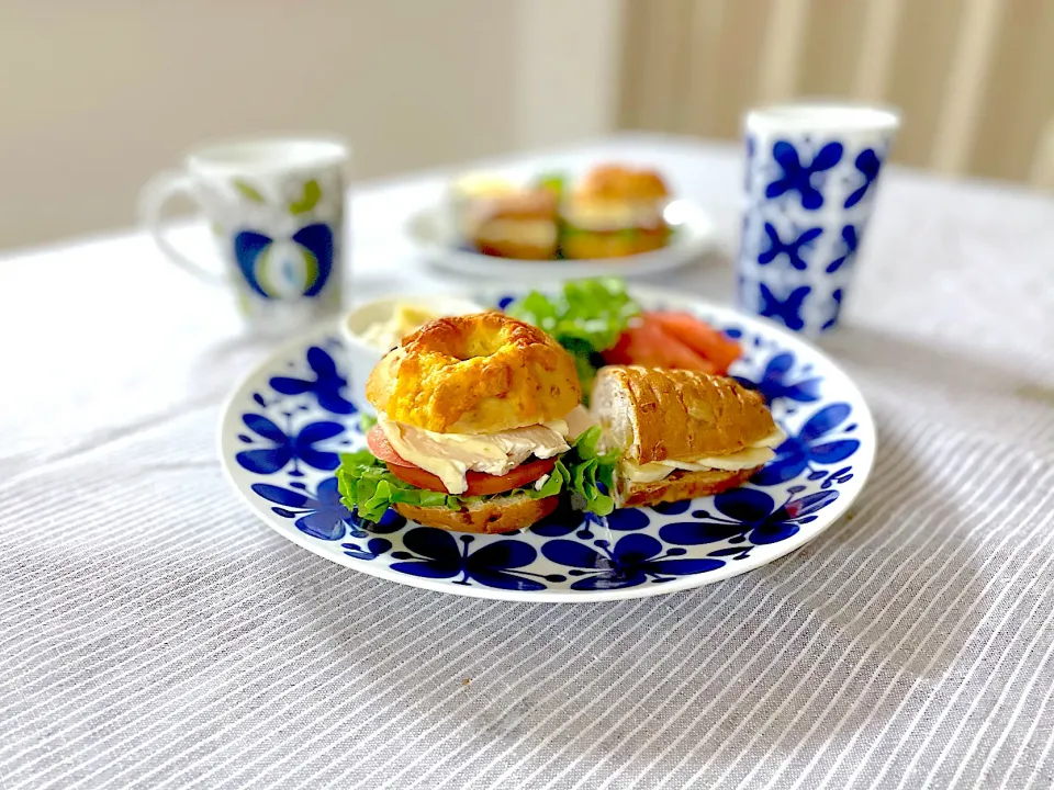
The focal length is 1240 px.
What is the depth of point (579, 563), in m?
0.487
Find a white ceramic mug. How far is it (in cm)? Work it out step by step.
Location: (265, 223)
Endpoints: (201, 148), (337, 311)
Span in the image = sqrt((337 - 201)^2 + (311 - 148)^2) = 212 px
Physical span: about 11.7 cm
Depth = focal length * physical span / span in the image = 1240 * 11.7 / 212 = 68.4 cm
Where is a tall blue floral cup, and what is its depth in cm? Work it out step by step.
Location: (807, 206)
Endpoints: (781, 323), (831, 103)
Span in the image = sqrt((831 - 781)^2 + (323 - 103)^2) = 226 px
Physical span: about 12.6 cm
Depth = focal length * physical span / span in the image = 1240 * 12.6 / 226 = 69.1 cm
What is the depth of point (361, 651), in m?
0.451
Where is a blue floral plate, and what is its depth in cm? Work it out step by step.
Location: (567, 543)
Endpoints: (233, 482), (865, 477)
Span in the image = sqrt((865 - 233)^2 + (482 - 477)^2) = 632 px
Physical span: about 26.2 cm
Depth = focal length * physical span / span in the image = 1240 * 26.2 / 632 = 51.4 cm
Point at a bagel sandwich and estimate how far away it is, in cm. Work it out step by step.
Location: (475, 430)
Endpoints: (342, 456), (598, 428)
Span in the image = sqrt((598 - 342)^2 + (456 - 428)^2) = 258 px
Physical span: about 10.4 cm
Depth = focal length * physical span / span in the image = 1240 * 10.4 / 258 = 50.0 cm
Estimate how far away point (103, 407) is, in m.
0.623
